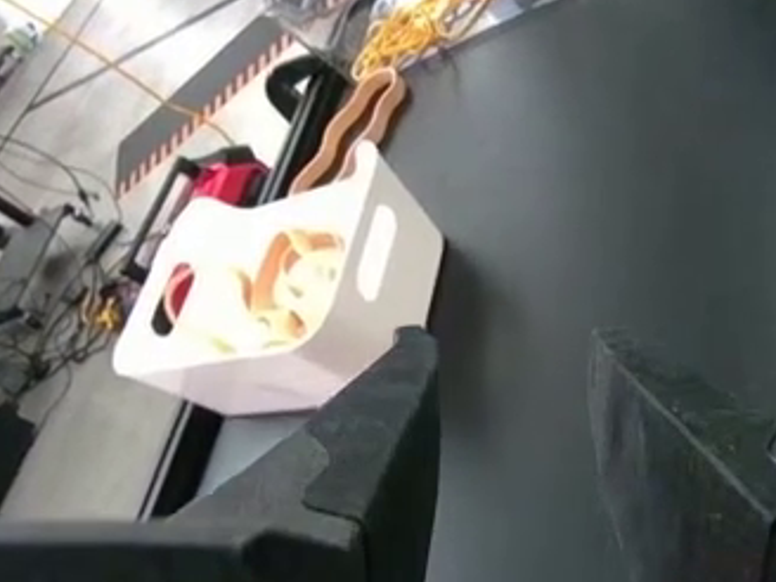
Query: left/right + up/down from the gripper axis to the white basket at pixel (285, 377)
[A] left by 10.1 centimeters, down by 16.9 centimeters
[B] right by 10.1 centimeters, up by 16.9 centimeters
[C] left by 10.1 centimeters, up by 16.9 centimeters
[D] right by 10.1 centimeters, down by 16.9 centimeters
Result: A
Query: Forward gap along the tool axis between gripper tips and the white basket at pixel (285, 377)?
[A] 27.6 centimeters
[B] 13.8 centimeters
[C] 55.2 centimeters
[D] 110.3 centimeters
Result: A
